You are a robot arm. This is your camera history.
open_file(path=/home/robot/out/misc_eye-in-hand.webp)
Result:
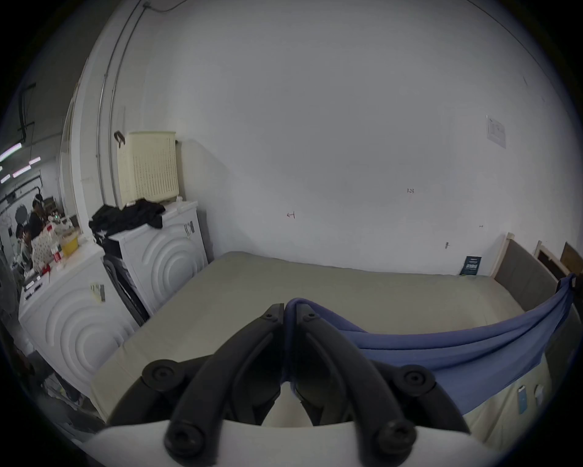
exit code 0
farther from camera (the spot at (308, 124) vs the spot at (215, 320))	spot at (308, 124)
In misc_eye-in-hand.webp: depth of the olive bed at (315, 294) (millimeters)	751
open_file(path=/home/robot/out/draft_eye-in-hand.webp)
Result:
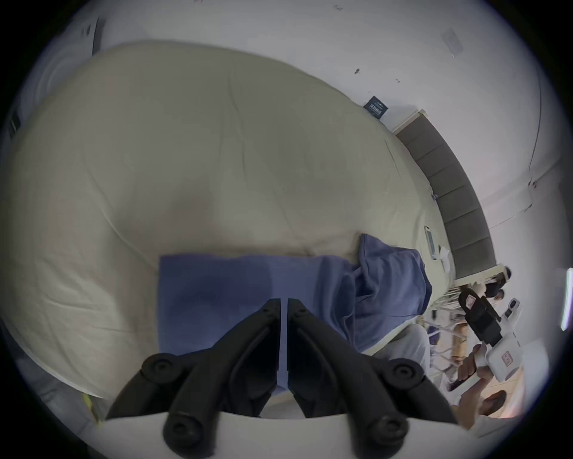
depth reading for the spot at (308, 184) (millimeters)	257
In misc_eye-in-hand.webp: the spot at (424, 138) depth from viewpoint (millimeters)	620
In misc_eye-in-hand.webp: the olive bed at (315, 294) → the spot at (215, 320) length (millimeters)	441
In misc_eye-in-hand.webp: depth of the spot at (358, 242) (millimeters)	929
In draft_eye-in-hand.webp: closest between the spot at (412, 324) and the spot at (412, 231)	spot at (412, 324)
